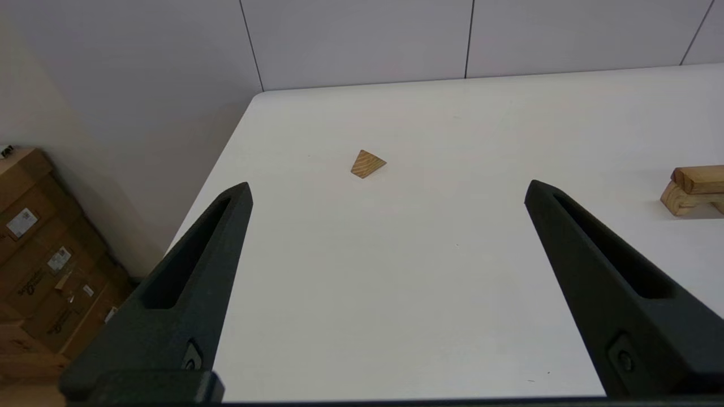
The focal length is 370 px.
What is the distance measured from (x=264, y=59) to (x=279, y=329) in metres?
0.537

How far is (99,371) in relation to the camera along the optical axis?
6.1cm

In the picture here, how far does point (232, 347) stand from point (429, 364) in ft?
0.551

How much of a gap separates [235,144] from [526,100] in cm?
49.0

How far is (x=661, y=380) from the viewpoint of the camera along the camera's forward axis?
0.221 ft

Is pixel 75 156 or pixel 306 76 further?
pixel 75 156

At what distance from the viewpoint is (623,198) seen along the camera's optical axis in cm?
42.5

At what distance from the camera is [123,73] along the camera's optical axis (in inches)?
27.31

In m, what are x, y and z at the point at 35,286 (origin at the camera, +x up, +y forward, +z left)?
(-0.186, 0.863, 0.793)

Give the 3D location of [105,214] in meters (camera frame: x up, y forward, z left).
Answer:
(-0.016, 1.018, 0.738)

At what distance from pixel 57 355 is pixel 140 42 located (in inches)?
32.24

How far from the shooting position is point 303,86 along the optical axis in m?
0.716

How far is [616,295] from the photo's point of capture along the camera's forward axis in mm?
80

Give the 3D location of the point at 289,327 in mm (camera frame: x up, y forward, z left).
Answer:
(-106, 325, 69)

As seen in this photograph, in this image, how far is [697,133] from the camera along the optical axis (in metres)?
0.519

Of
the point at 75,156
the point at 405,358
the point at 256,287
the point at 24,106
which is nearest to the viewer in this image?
the point at 405,358

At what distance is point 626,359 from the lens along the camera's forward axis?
7.7 cm

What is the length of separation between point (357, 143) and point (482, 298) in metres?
0.307

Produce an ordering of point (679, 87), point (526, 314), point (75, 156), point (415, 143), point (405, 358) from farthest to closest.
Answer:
1. point (75, 156)
2. point (679, 87)
3. point (415, 143)
4. point (526, 314)
5. point (405, 358)

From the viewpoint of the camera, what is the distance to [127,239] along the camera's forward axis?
42.78 inches

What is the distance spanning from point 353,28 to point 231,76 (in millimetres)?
251

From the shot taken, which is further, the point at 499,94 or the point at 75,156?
the point at 75,156
